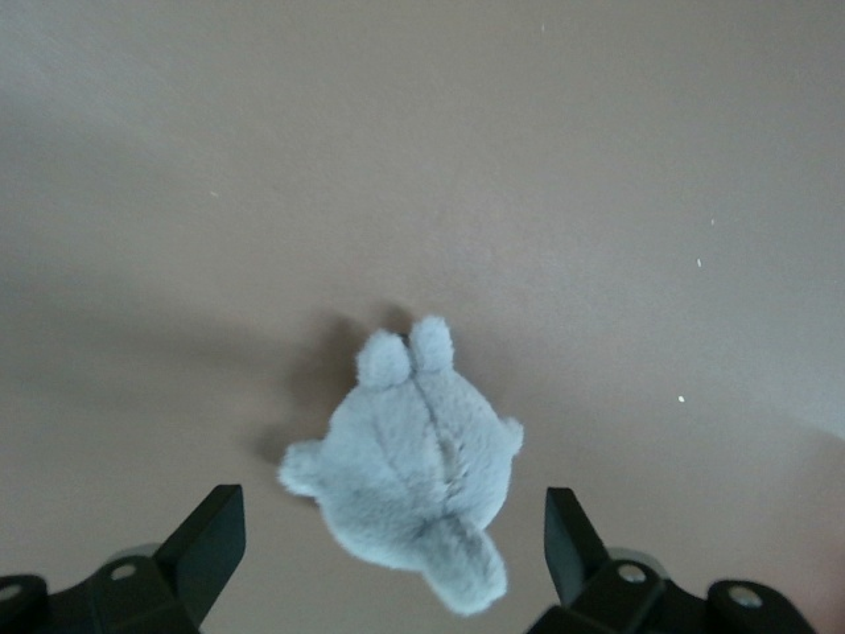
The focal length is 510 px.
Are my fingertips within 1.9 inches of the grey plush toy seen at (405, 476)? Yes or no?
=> Yes.
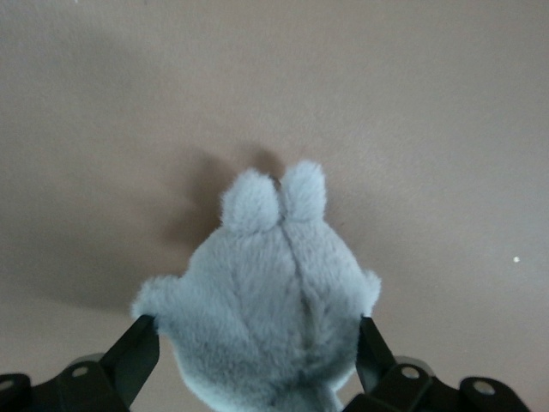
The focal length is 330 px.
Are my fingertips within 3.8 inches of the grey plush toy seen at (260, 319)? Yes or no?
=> Yes.
